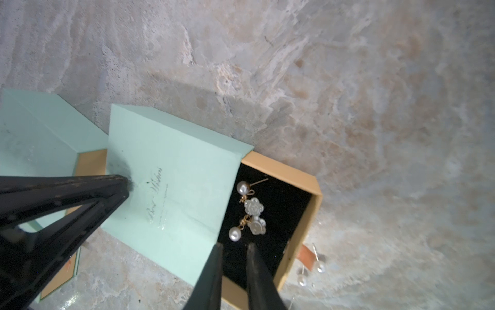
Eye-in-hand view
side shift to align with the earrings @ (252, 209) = right: 9 mm
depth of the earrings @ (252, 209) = 110 mm
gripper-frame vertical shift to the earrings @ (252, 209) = up: 10 mm
